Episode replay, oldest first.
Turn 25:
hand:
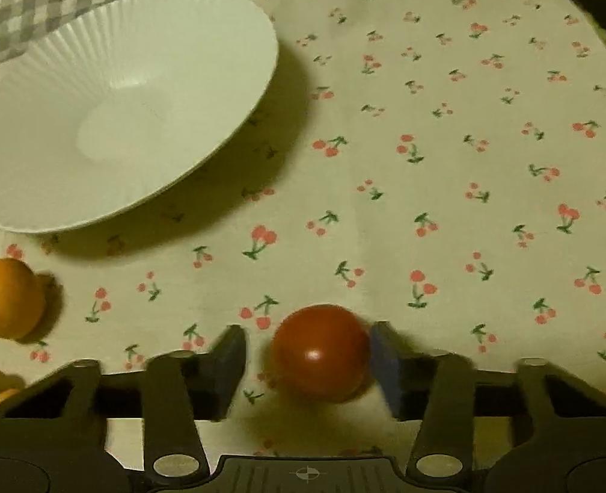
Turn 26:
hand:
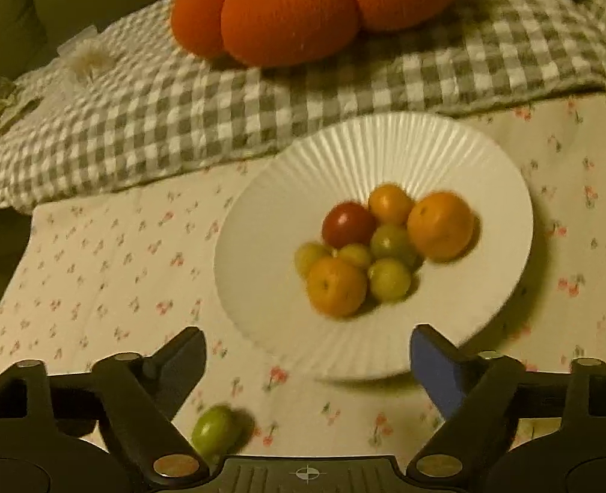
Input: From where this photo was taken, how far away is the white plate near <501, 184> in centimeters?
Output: Maybe 26.2 cm.
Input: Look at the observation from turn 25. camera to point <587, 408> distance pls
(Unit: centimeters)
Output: I'd estimate 6.9 cm.
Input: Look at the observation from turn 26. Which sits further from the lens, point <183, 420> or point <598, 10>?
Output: Point <598, 10> is the more distant one.
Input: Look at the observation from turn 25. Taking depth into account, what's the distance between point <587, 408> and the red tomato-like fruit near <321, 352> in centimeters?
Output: About 8.3 cm.
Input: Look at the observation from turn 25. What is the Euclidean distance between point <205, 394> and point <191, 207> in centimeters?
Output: Just about 14.1 cm.
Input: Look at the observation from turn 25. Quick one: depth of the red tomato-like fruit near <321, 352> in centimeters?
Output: It's about 13.6 cm away.
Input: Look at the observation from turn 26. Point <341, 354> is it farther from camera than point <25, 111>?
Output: no
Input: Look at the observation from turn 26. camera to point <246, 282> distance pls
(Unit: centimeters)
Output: Point <246, 282> sits about 29.4 cm away.
